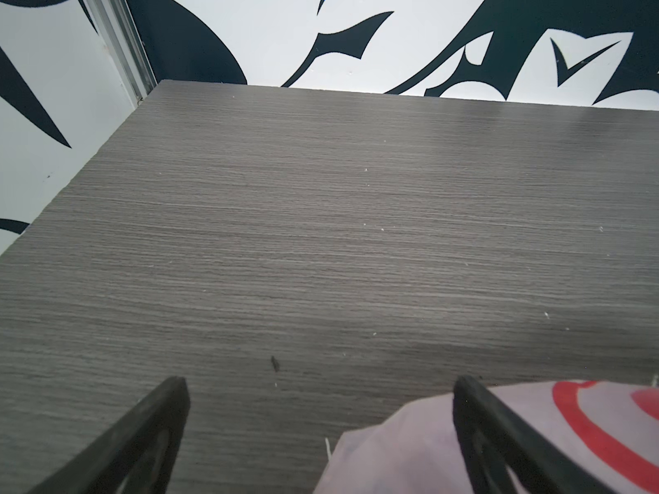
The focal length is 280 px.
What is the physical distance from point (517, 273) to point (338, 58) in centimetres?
33.8

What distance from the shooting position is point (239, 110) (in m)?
0.335

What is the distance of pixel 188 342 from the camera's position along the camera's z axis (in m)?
0.162

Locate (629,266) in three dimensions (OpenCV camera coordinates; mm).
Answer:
(230, 14, 227)

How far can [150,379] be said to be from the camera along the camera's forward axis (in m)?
0.148

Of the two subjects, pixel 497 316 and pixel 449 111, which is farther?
pixel 449 111

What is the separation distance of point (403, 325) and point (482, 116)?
1.031 ft

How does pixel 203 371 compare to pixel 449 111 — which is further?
pixel 449 111

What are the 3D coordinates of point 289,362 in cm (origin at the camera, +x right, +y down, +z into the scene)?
(-2.4, 6.3, 16.1)

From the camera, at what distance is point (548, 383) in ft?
0.536

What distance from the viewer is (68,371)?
0.481ft

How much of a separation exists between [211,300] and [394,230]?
0.148 meters

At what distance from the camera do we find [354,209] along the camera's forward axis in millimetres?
241

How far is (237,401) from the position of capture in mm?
146

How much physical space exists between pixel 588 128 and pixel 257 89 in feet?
1.409

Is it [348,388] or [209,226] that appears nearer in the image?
[348,388]

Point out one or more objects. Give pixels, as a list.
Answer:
- bag [403, 449]

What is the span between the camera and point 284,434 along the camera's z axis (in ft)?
0.460
